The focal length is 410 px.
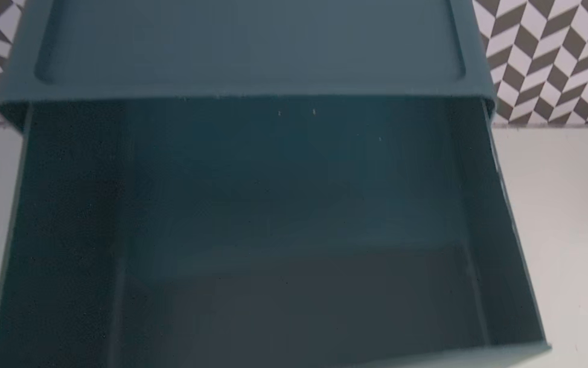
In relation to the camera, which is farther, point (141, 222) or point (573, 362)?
point (573, 362)

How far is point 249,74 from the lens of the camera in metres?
0.18

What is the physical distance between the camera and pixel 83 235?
225 mm

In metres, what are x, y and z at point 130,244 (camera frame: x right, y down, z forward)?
(-0.083, 0.033, 0.247)

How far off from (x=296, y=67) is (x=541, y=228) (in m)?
0.33

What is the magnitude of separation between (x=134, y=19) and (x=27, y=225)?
8.8cm

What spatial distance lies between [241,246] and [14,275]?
9.2 cm

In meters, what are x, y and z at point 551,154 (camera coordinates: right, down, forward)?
(0.295, -0.036, 0.419)

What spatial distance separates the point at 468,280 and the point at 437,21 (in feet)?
0.41

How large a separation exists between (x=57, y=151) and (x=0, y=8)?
0.27 meters

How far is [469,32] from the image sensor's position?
0.591 feet

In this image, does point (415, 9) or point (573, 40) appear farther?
point (573, 40)

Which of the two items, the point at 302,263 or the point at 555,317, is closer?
the point at 302,263

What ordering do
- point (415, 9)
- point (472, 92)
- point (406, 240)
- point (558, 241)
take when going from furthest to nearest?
1. point (558, 241)
2. point (406, 240)
3. point (415, 9)
4. point (472, 92)

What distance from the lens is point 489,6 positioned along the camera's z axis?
1.175 ft

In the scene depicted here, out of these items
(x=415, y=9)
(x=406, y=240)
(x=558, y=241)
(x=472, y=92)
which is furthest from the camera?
(x=558, y=241)

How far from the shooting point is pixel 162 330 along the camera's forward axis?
22.8cm

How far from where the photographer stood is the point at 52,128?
0.21 metres

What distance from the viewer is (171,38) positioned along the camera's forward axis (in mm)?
194

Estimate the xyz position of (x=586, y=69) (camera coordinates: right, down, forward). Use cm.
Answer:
(31.1, -12.0, 39.0)

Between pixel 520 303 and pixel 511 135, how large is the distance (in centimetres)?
33.2

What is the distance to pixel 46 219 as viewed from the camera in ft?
0.67

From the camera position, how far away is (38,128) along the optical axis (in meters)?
0.20
